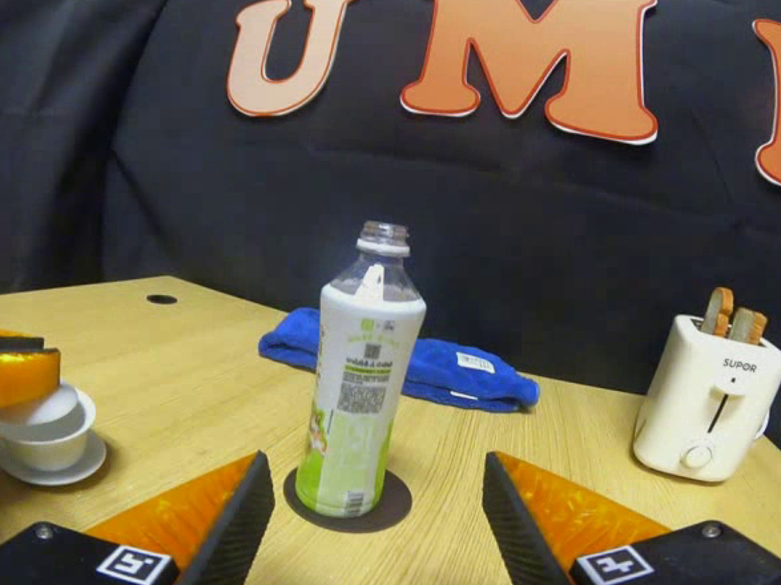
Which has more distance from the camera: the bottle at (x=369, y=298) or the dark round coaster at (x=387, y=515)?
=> dark round coaster
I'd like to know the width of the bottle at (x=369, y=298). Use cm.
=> 5.0
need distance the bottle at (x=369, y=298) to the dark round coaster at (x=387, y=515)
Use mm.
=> 194
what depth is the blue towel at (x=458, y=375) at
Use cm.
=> 49.3
